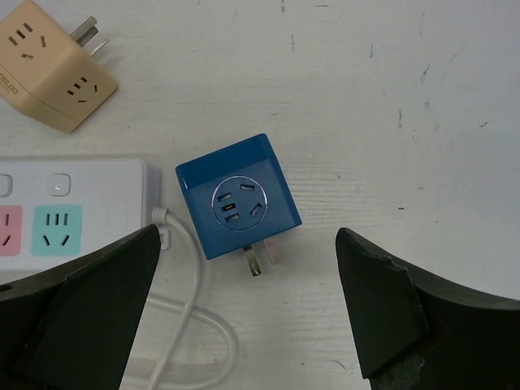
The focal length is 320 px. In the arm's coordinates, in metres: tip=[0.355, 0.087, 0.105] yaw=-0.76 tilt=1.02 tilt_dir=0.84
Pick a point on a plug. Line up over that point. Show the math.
Plug: pixel (239, 199)
Spot straight below the gripper: (251, 236)
Gap right in the image ≈ -0.008 m
Gap up in the image ≈ 0.021 m
Image right, in the arm's axes = (cos(yaw), sin(yaw)) = (cos(-0.76), sin(-0.76)) = (0.725, -0.689)
Image up, in the arm's axes = (-sin(yaw), cos(yaw)) = (0.689, 0.725)
Move = gap right × image right + gap up × image up = -0.008 × (0.725, -0.689) + 0.021 × (0.689, 0.725) = (0.009, 0.021) m
Goal = tip + move = (0.355, 0.087) + (0.009, 0.021) = (0.364, 0.108) m
Distance to move = √(0.009² + 0.021²) = 0.023 m
Lined up before moving (within 0.02 m)? 0.023 ≥ 0.02, so no
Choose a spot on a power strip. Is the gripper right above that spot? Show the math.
Power strip: pixel (66, 207)
Spot straight below the gripper: (251, 236)
Gap right in the image ≈ -0.130 m
Gap up in the image ≈ 0.020 m
Image right, in the arm's axes = (cos(yaw), sin(yaw)) = (cos(-0.76), sin(-0.76)) = (0.725, -0.689)
Image up, in the arm's axes = (-sin(yaw), cos(yaw)) = (0.689, 0.725)
Move = gap right × image right + gap up × image up = -0.130 × (0.725, -0.689) + 0.020 × (0.689, 0.725) = (-0.080, 0.104) m
Goal = tip + move = (0.355, 0.087) + (-0.080, 0.104) = (0.275, 0.191) m
Distance to move = √((-0.080)² + 0.104²) = 0.131 m
Lined up (within 0.02 m)? 0.131 ≥ 0.02, so no
